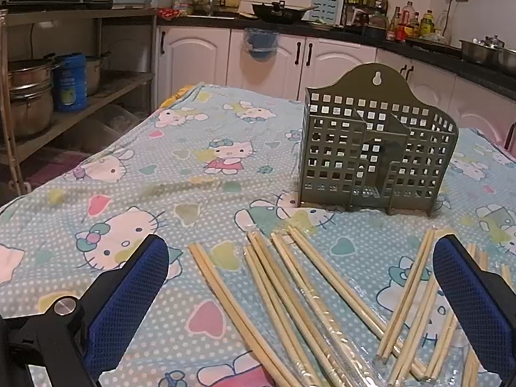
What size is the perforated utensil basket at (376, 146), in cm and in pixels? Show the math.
Real span ≈ 17.4 cm
Opposite edges: (372, 207), (386, 66)
Span in the image = √((386 − 372)² + (207 − 66)²) = 142 px
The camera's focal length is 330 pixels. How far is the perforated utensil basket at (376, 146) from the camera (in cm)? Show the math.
Distance from the camera = focal length × real span ÷ span in the image = 330 × 17.4 ÷ 142 = 40.4 cm
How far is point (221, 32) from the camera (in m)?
1.634
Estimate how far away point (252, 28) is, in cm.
162.5
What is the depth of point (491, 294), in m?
0.072
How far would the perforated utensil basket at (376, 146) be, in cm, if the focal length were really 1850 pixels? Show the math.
Distance from the camera = focal length × real span ÷ span in the image = 1850 × 17.4 ÷ 142 = 226.7 cm
